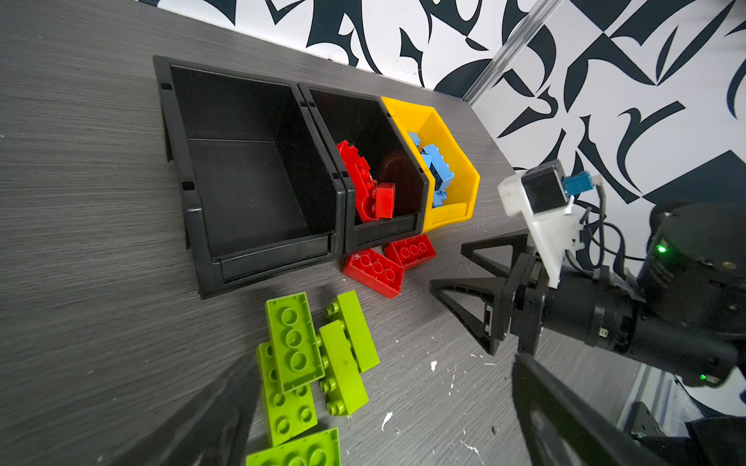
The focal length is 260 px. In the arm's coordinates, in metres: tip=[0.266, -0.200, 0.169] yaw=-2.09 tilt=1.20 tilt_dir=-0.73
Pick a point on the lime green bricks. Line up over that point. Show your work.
Lime green bricks: pixel (315, 354)
Where the gripper would land: (287, 412)
Gap right in the image ≈ 0.011 m
Gap up in the image ≈ 0.035 m
Image right, in the arm's axes = (cos(yaw), sin(yaw)) = (cos(-2.09), sin(-2.09)) = (-0.496, -0.868)
Image up, in the arm's axes = (-sin(yaw), cos(yaw)) = (0.868, -0.496)
Move = gap right · image right + gap up · image up = 0.011 · (-0.496, -0.868) + 0.035 · (0.868, -0.496) = (0.025, -0.027) m
Target = tip + move = (0.266, -0.200) + (0.025, -0.027) = (0.291, -0.227) m
Distance to move = √(0.025² + (-0.027)²) = 0.037 m
Lined up already (within 0.02 m)? 0.037 ≥ 0.02, so no
